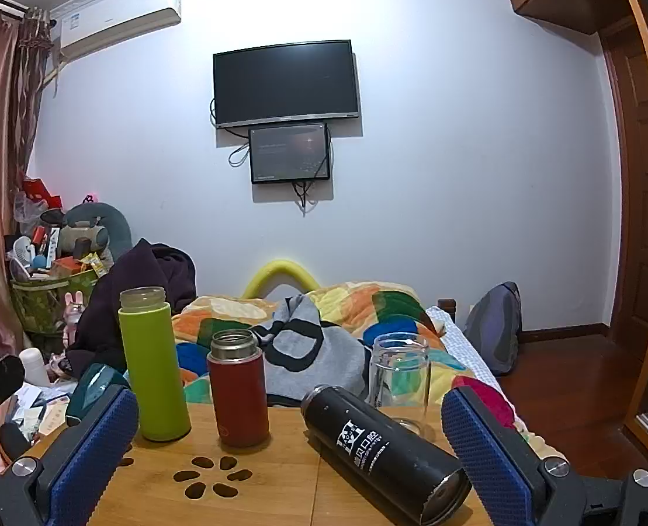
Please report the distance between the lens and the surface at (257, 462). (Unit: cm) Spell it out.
Thirty-three centimetres
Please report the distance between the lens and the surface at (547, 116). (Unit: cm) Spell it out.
One hundred seventy centimetres
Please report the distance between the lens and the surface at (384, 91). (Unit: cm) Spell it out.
One hundred seventy-one centimetres
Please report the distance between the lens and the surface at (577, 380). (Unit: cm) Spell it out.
One hundred fifty centimetres
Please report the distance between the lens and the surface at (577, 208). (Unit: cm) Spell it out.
One hundred seventy-eight centimetres
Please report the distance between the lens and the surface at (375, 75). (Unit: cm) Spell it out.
One hundred seventy centimetres
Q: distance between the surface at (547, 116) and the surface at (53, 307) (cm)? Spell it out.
Two hundred ninety-two centimetres
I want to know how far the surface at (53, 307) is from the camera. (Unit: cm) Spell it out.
One hundred forty-seven centimetres
